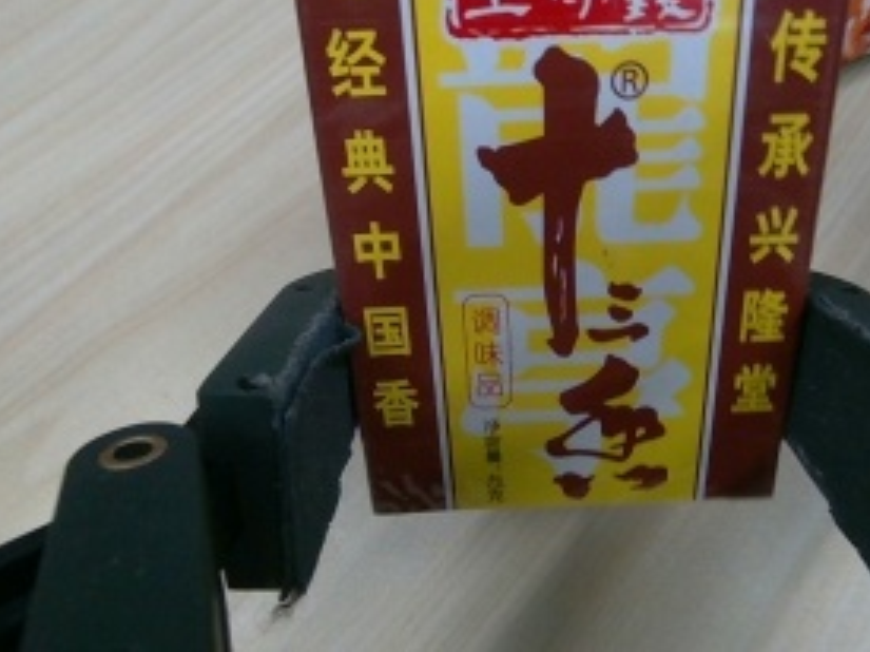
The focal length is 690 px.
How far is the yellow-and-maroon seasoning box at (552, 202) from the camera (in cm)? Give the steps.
Real size ≈ 5.5 cm
Endpoints: (327, 202), (817, 202)
Size in the image = 817 - 327 = 490 px
Depth = focal length × real size / size in the image = 690 × 5.5 / 490 = 7.7 cm
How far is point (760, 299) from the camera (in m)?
0.082
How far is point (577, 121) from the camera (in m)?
0.074
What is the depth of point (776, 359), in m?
0.084
